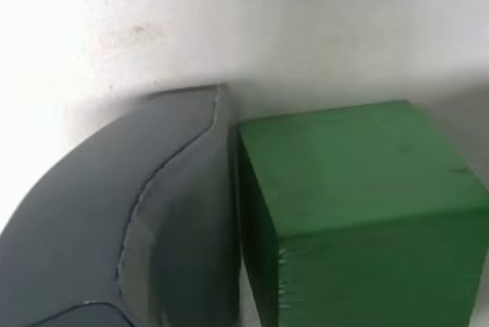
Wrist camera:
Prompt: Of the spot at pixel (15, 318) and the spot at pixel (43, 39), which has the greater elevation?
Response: The spot at pixel (15, 318)

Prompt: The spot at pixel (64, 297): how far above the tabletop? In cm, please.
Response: 6.4 cm

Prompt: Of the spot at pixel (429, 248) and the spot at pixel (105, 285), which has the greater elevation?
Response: The spot at pixel (105, 285)

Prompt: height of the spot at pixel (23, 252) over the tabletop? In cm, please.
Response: 5.4 cm

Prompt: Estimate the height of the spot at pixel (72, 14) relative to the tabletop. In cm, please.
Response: 0.0 cm

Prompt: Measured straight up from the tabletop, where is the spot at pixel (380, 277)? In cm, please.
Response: 4.0 cm

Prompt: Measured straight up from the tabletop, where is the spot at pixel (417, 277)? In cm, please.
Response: 4.0 cm

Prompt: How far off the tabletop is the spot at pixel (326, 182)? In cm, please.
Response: 2.6 cm

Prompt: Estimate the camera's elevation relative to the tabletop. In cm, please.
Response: 12.1 cm

